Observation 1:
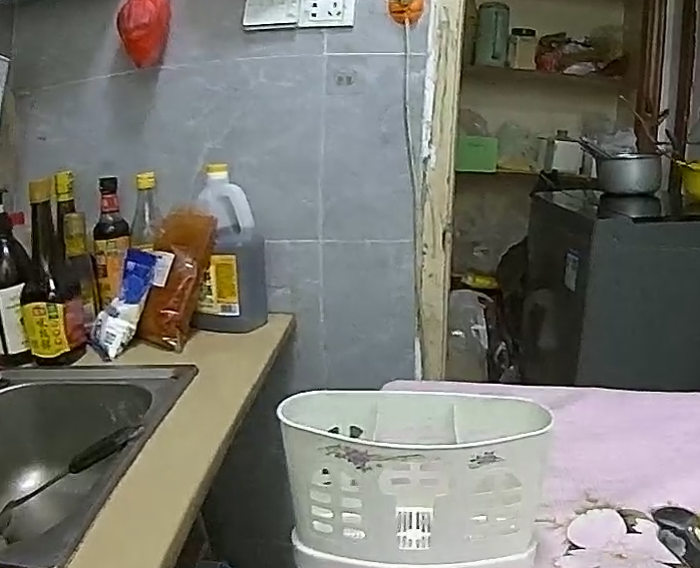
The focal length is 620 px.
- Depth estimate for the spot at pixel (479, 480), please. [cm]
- 37.8 cm from the camera.
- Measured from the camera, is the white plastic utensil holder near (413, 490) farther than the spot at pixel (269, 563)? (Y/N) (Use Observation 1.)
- N.
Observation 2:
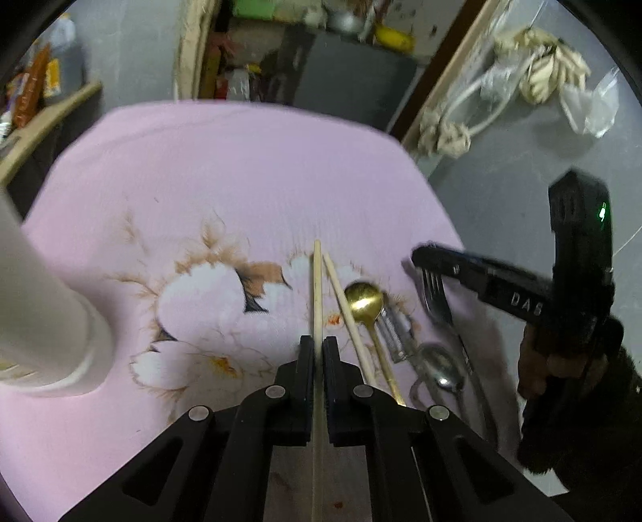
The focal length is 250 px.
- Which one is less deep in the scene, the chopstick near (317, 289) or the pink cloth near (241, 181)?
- The chopstick is nearer.
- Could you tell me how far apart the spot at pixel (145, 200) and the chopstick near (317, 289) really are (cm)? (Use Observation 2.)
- Around 14.2 cm, point to point.
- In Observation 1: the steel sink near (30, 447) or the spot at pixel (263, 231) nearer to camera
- The steel sink near (30, 447) is closer to the camera.
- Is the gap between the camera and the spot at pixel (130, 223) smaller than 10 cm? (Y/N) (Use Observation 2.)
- N.
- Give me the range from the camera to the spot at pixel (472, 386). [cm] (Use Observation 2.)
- It's roughly 15.6 cm from the lens.
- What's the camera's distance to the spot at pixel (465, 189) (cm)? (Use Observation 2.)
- Somewhere near 65.0 cm.
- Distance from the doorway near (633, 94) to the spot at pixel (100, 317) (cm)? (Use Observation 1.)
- Around 194.0 cm, point to point.
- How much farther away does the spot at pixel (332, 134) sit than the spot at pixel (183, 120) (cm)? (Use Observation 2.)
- 7.4 cm farther.
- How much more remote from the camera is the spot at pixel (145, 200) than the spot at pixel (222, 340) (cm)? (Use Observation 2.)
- 2.1 cm more distance.
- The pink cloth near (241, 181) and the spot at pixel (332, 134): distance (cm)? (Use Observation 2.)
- Straight line: 16.2 cm.
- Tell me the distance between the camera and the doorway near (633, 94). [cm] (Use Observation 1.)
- Roughly 202.7 cm.
